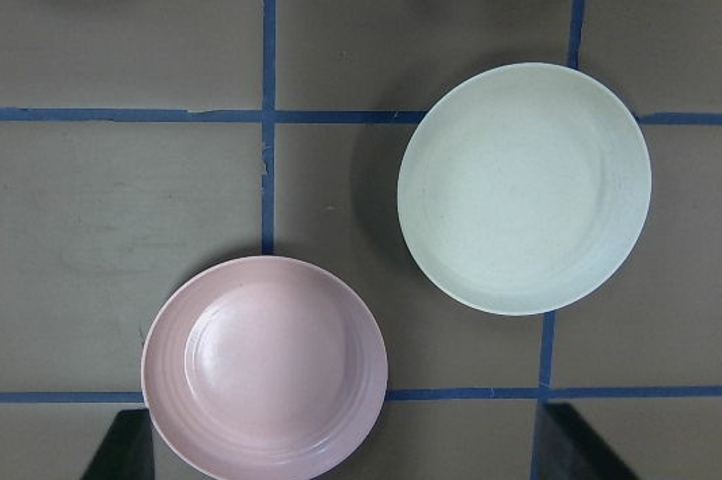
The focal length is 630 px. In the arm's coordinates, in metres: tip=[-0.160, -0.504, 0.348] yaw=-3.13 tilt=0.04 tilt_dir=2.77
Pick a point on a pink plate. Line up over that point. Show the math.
Pink plate: pixel (266, 369)
Where the gripper would land: (293, 209)
Gap right in the picture: about -0.027 m
Gap up in the picture: about -0.139 m
Picture right, in the arm's axes = (cos(yaw), sin(yaw)) = (cos(-3.13), sin(-3.13)) = (-1.000, -0.012)
Picture up, in the arm's axes = (-sin(yaw), cos(yaw)) = (0.012, -1.000)
Move = gap right * picture right + gap up * picture up = -0.027 * (-1.000, -0.012) + (-0.139) * (0.012, -1.000) = (0.025, 0.139) m
Goal = tip + move = (-0.160, -0.504) + (0.025, 0.139) = (-0.135, -0.365) m
Length of the move = sqrt(0.025^2 + 0.139^2) = 0.141 m
Lined up already (within 0.02 m)? 0.141 >= 0.02, so no
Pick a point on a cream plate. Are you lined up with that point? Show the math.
Cream plate: pixel (523, 186)
Where the gripper would land: (293, 209)
Gap right in the picture: about 0.187 m
Gap up in the picture: about 0.015 m
Picture right, in the arm's axes = (cos(yaw), sin(yaw)) = (cos(-3.13), sin(-3.13)) = (-1.000, -0.012)
Picture up, in the arm's axes = (-sin(yaw), cos(yaw)) = (0.012, -1.000)
Move = gap right * picture right + gap up * picture up = 0.187 * (-1.000, -0.012) + 0.015 * (0.012, -1.000) = (-0.187, -0.017) m
Goal = tip + move = (-0.160, -0.504) + (-0.187, -0.017) = (-0.347, -0.521) m
Length of the move = sqrt((-0.187)^2 + (-0.017)^2) = 0.188 m
Lined up (within 0.02 m)? 0.188 >= 0.02, so no
